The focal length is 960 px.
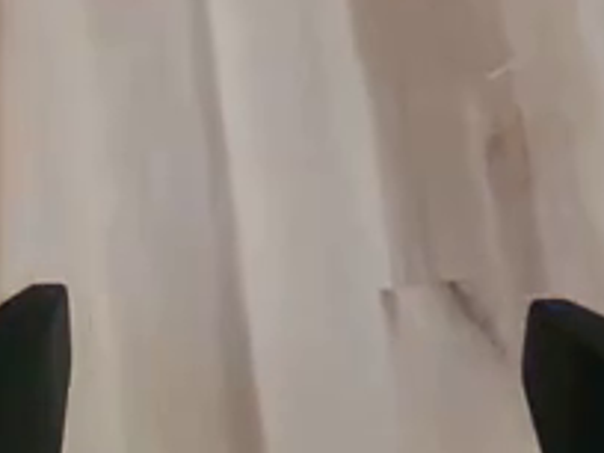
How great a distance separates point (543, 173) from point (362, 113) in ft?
0.215

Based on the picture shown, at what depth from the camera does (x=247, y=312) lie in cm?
31.9

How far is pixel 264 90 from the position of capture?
1.082 feet

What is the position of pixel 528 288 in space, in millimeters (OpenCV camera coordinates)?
(75, 20, 332)

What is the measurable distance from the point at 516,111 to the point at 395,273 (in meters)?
0.072

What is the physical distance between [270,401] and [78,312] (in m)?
0.069

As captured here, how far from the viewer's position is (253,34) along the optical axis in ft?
1.090

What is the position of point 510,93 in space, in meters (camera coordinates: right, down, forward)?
(0.072, -0.047, 0.341)

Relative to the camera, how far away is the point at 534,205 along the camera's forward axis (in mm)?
336

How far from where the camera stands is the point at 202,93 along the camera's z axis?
0.327m

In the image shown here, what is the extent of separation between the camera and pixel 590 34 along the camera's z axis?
0.348 m

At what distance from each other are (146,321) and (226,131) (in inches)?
2.72

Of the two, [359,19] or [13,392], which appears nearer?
[13,392]

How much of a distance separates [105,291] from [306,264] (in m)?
0.067

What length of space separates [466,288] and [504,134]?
0.055 meters

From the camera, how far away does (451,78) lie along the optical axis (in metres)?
0.339

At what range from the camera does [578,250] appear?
1.103 ft

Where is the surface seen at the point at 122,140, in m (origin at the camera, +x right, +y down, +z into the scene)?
(-0.061, -0.029, 0.321)

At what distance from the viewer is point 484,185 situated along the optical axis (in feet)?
1.099

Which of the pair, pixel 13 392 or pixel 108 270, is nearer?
pixel 13 392
